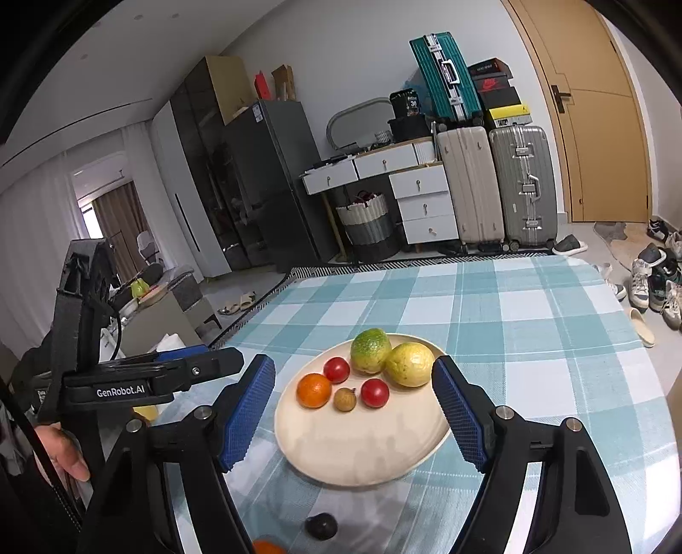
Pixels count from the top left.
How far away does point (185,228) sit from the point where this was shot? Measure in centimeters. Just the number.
273.4
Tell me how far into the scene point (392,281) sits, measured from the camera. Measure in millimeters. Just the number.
507
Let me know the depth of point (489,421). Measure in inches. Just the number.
2.8
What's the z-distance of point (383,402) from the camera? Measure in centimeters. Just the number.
24.8
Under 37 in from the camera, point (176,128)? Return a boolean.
false
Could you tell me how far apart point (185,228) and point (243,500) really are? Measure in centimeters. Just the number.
340.7
